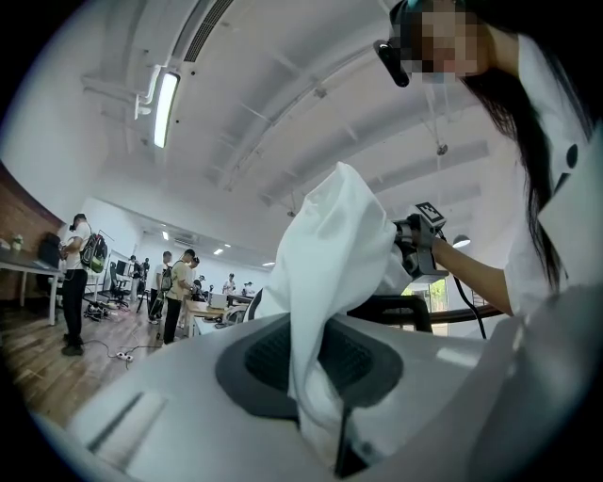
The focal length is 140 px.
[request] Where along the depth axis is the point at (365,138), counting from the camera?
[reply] 2.07 meters
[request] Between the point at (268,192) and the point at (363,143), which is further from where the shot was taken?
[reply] The point at (268,192)
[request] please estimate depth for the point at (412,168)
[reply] 2.50 meters
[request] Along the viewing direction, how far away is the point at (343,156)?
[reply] 2.36 meters
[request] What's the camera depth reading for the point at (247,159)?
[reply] 2.24 meters
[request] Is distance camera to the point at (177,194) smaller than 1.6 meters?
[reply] No
